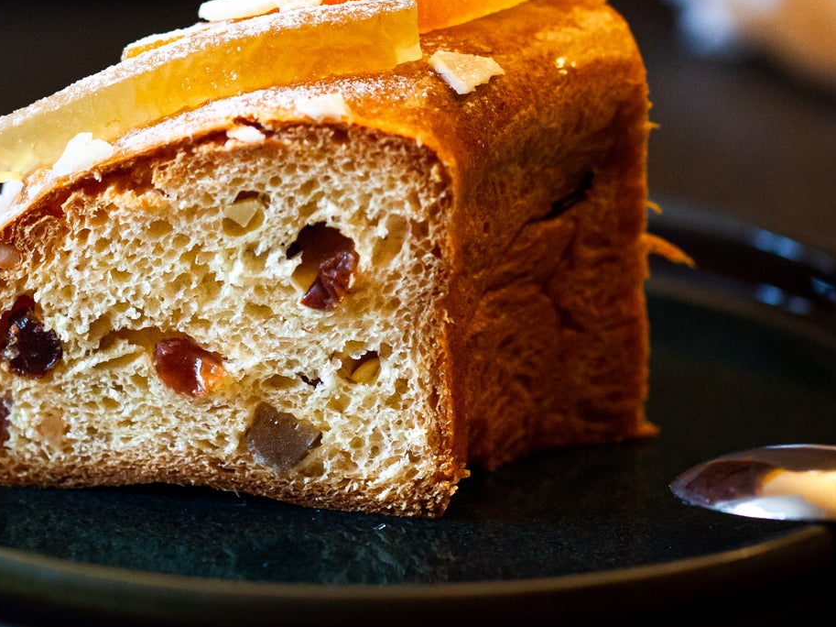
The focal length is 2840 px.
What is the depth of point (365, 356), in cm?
39.1
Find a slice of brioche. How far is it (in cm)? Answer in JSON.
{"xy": [323, 285], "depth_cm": 38.8}
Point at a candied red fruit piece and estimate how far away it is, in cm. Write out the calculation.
Position in the image: (26, 341)
Edges: (8, 309), (45, 374)
Span in the image = √((45 - 8)² + (374 - 309)²) = 75 px
Physical span ≈ 1.0 cm
Depth = focal length · physical span / span in the image = 2840 · 1.0 / 75 = 37.9 cm
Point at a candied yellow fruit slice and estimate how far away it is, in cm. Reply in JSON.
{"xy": [197, 77], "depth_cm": 38.9}
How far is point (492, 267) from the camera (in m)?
0.406
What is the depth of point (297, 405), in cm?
39.4
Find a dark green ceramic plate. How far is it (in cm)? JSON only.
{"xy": [354, 570], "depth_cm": 37.4}
